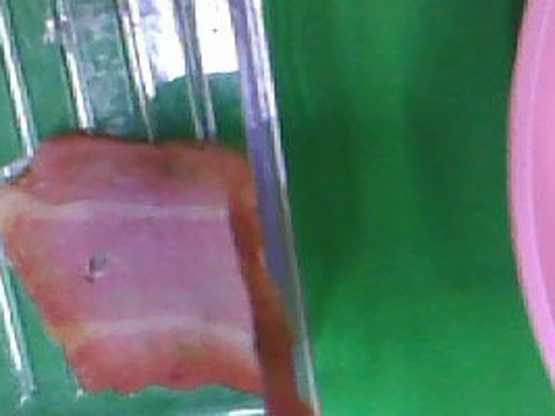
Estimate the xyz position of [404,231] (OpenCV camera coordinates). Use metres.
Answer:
(0.023, 0.004, 0.189)

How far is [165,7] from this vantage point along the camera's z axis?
0.181m

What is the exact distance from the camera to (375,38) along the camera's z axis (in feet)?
0.590

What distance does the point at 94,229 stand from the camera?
186mm

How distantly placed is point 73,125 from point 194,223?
2.9cm

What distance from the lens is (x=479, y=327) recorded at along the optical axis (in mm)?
192

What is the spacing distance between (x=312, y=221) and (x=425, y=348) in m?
0.033

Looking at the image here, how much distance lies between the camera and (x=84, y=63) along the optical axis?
0.607 feet

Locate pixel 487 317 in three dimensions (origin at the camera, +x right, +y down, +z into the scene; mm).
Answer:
(40, 21, 191)

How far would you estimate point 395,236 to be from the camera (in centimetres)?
18.9

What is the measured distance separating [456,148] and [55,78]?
0.073 meters

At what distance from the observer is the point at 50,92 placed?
18.7 centimetres

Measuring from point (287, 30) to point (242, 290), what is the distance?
1.86 inches

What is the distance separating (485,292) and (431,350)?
0.051ft

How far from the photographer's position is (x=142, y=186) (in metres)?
0.181

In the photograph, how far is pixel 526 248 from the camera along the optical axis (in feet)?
0.506

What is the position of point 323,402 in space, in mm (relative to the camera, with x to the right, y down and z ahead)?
(9, 38, 199)

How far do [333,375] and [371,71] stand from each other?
0.059 meters
